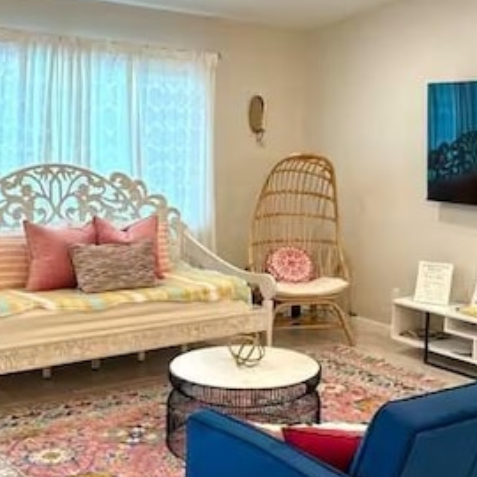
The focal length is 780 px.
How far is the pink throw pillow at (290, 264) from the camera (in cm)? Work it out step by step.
Edge pixels: (266, 264), (313, 264)
True size ≈ 34.9 cm
Apparent size = 313 − 266 = 47 px
Distance from the camera = focal length × true size ÷ apparent size = 780 × 34.9 ÷ 47 = 579.2 cm
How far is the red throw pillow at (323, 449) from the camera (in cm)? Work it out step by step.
Edge pixels: (281, 430), (364, 436)
True size ≈ 21.9 cm
Apparent size = √((364 − 281)² + (436 − 430)²) = 83 px
Distance from the camera = focal length × true size ÷ apparent size = 780 × 21.9 ÷ 83 = 205.8 cm
